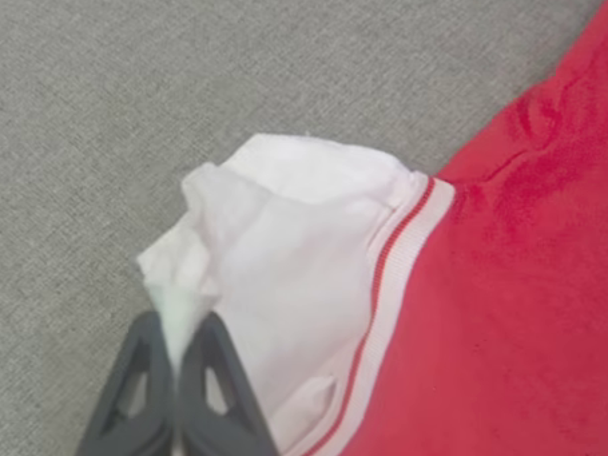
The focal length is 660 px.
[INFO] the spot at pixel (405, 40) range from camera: 27.6 centimetres
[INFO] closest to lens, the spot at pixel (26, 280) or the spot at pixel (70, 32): The spot at pixel (26, 280)
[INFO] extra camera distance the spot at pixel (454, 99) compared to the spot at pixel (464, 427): 5.7 centimetres
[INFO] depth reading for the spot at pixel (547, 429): 21.1 centimetres
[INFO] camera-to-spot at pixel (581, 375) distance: 21.9 centimetres
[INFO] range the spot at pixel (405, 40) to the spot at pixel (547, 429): 15.7 centimetres
